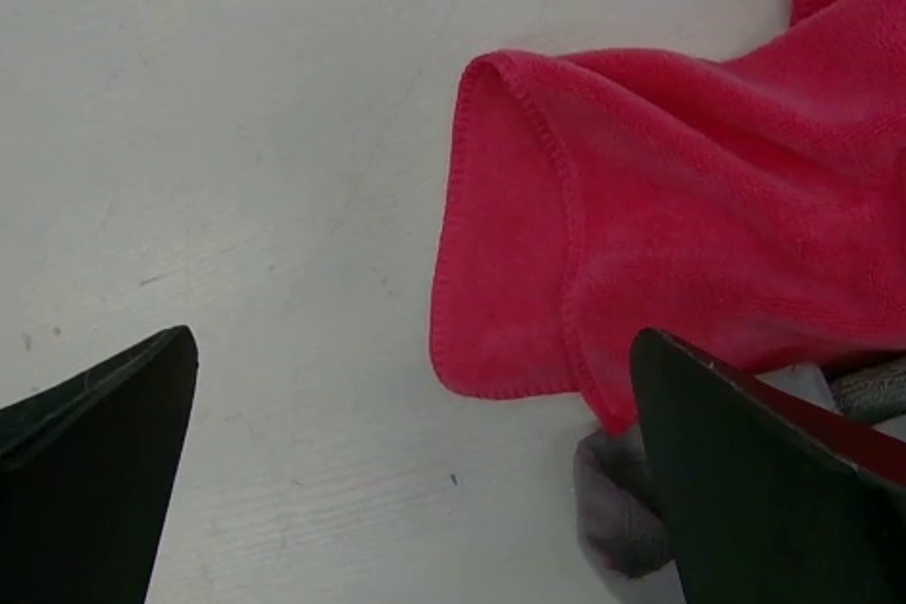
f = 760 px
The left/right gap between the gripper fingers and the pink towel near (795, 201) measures 11.0 cm right.
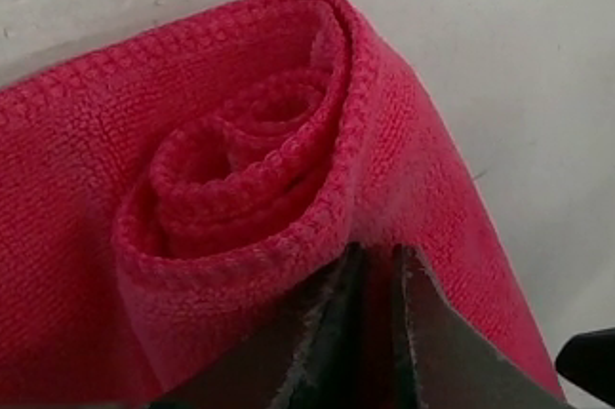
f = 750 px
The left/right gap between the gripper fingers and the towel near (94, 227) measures 5.4 cm left.
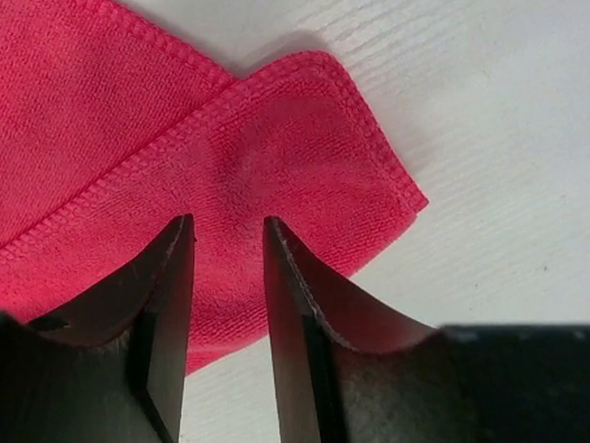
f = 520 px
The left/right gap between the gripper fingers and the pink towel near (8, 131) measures 7.0 cm left.
